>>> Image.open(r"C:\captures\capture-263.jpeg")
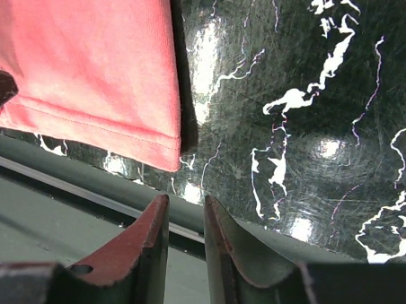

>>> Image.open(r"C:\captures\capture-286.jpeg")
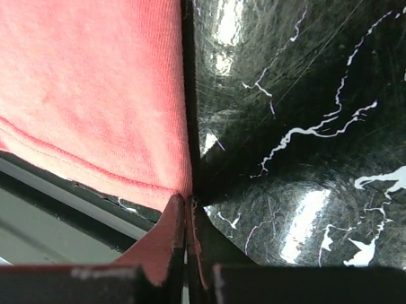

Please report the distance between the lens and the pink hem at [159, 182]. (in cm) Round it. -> about 15 cm
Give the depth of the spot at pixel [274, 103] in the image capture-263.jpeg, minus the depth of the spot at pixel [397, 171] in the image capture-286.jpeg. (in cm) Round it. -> 6 cm
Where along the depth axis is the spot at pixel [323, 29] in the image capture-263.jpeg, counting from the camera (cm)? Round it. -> about 14 cm
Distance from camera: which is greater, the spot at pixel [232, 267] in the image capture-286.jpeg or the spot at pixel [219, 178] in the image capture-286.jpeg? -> the spot at pixel [219, 178] in the image capture-286.jpeg
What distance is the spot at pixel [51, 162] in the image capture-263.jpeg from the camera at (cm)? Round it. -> about 25 cm
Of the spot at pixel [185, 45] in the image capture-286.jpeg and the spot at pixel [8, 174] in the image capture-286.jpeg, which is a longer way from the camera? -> the spot at pixel [8, 174] in the image capture-286.jpeg
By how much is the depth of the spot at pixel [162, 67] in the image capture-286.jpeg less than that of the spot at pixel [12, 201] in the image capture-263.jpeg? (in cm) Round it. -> 17 cm
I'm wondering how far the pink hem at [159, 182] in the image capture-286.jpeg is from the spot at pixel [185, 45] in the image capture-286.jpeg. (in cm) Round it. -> about 6 cm
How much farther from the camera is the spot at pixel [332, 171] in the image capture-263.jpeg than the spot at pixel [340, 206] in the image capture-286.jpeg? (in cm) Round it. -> 5 cm
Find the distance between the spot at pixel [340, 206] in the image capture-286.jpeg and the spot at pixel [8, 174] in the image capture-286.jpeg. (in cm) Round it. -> about 21 cm
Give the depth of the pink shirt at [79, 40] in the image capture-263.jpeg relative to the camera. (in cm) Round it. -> about 18 cm
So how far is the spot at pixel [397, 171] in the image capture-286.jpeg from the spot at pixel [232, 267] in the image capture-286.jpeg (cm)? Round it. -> about 9 cm
